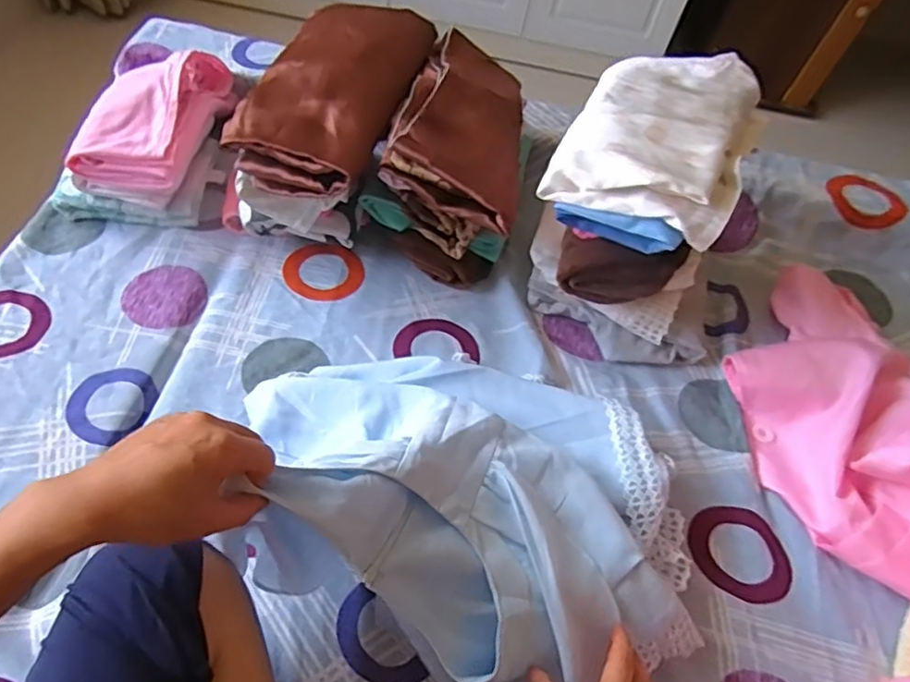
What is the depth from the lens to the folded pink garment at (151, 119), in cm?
77.6
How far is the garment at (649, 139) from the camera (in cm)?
62.1
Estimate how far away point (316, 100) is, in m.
0.657
